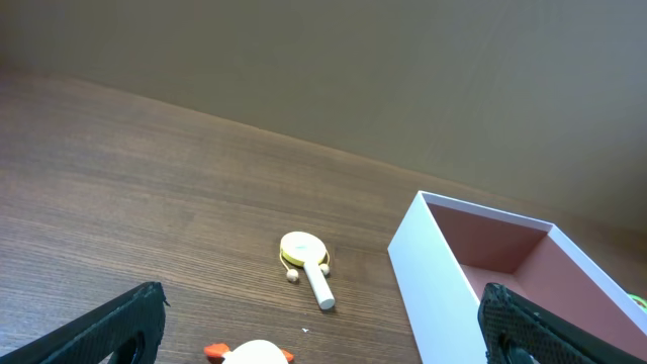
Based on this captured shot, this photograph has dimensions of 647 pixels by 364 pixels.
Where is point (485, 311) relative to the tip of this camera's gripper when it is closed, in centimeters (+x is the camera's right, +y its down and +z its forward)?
(4.6, 0.3, -0.3)

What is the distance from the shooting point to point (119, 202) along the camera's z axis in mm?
338

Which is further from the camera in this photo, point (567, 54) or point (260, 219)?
point (567, 54)

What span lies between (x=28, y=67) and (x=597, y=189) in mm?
1082

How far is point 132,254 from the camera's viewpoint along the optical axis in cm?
29.1

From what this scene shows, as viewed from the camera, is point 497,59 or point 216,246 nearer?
point 216,246

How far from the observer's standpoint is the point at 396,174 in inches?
23.91

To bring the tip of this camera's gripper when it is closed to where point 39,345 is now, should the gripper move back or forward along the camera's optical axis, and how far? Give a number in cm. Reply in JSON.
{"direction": "back", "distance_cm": 3.5}

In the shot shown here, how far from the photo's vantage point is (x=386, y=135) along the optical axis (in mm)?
610

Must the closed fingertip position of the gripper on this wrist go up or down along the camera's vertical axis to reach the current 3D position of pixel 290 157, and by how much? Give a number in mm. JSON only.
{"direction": "up", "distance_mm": 76}

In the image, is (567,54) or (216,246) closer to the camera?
(216,246)

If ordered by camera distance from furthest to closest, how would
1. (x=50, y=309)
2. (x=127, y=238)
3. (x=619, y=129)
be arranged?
1. (x=619, y=129)
2. (x=127, y=238)
3. (x=50, y=309)

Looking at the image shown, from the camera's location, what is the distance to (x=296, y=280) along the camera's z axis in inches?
12.69

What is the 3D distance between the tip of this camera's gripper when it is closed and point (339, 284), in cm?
25.0

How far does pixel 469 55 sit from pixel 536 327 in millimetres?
560

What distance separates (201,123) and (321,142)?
0.696ft

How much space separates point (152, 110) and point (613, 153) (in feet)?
2.799

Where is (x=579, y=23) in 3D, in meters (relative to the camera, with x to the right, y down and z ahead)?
(0.402, -0.252, 0.514)

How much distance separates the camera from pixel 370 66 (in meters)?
0.545

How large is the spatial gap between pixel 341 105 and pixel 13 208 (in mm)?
450

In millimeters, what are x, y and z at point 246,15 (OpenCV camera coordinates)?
(-122, -258, 502)

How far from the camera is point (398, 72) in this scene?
551mm

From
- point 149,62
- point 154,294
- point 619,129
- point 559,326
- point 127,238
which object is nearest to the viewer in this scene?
point 559,326

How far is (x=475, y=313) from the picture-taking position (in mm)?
236

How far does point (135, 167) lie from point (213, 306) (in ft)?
0.727

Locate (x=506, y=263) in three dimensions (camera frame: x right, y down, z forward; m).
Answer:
(0.236, 0.105, 0.424)

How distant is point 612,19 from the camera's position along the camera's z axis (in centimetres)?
51.1
